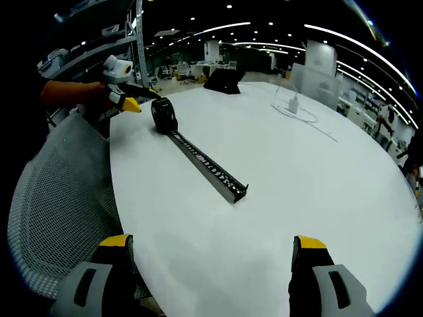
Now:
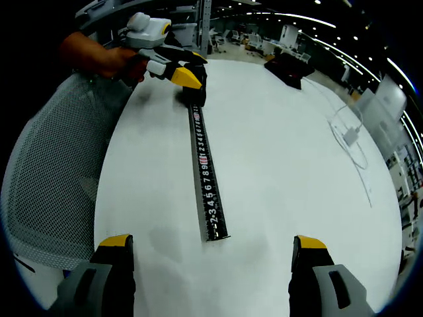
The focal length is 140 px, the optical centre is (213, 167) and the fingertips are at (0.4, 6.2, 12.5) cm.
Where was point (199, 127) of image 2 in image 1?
[184, 142]
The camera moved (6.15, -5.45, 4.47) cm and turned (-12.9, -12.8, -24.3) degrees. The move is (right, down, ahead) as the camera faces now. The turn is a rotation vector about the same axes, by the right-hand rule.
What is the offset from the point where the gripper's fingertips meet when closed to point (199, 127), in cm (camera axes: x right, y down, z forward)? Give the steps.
Match in image 1: (184, 142)
Lens distortion: small
Without the rotation = (184, 142) rotated by (12.9, 12.8, 24.3) degrees = (234, 105)
Disparity in x = 234 - 199 = 35 px
Pixels from centre = 234 - 213 = 21 px
Depth = (focal length * move right - pixels from centre * move ahead) / disparity = (140 * 6.15 - 21 * 4.47) / 35 = (861 - 93.87) / 35 = 767.13 / 35 = 21.9 cm
Right of the camera = (x - centre x) * depth / focal length = (199 - 213) * 21.9 / 140 = -2.2 cm
Down from the camera = (y - centre y) * depth / focal length = (127 - 167) * 21.9 / 140 = -6.3 cm
From the fingertips = (right, down, depth) - fingertips = (-2.2, -6.3, 21.9) - (0.4, 6.2, 12.5) = (-2.6, -12.5, 9.4) cm
If I closed now, would that point be between the fingertips? no
